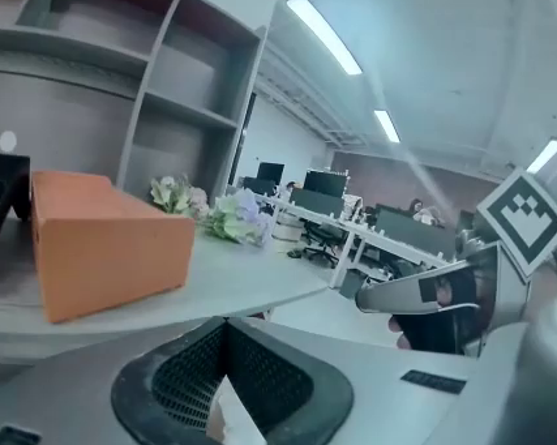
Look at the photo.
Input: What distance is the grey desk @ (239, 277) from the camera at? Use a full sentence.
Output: From the lens, the grey desk @ (239, 277) is about 0.277 m away.
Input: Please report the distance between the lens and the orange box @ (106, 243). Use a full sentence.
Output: The distance from the camera to the orange box @ (106, 243) is 0.104 m.
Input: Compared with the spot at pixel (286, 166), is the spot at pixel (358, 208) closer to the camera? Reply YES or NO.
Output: YES.
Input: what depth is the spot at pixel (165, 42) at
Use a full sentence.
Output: Relative to the camera, the spot at pixel (165, 42) sits at a depth of 0.355 m.
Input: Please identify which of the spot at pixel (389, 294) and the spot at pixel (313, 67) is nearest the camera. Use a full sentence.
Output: Of the spot at pixel (389, 294) and the spot at pixel (313, 67), the shallower in depth is the spot at pixel (389, 294).
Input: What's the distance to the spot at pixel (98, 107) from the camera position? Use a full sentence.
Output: The camera sees the spot at pixel (98, 107) at a depth of 0.298 m.
